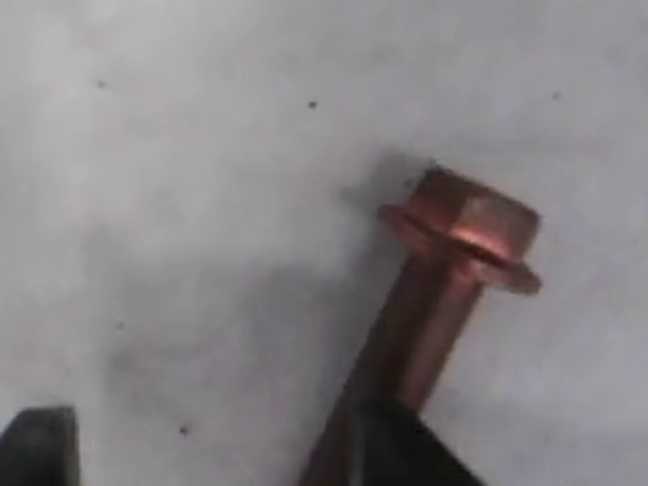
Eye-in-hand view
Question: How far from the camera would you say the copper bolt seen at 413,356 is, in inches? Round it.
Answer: around 5 inches

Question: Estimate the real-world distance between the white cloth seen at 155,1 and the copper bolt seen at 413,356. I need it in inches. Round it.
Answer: around 2 inches

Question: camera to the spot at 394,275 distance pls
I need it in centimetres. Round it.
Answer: around 14 centimetres

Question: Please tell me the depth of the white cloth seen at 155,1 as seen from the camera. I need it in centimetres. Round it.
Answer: around 14 centimetres

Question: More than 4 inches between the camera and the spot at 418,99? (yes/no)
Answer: yes

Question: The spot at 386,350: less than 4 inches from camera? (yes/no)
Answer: no

